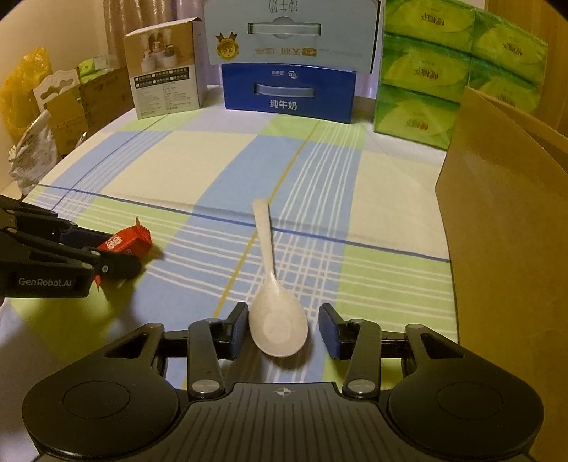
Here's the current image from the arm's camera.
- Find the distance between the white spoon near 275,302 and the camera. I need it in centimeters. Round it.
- Around 15 cm.
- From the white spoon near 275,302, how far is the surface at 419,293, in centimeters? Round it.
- Estimated: 11 cm.
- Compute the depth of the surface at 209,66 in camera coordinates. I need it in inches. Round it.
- It's about 17 in away.
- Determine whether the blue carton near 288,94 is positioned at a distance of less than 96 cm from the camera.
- yep
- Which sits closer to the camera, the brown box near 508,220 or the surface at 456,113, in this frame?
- Going with the brown box near 508,220.
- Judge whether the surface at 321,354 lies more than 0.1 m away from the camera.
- yep
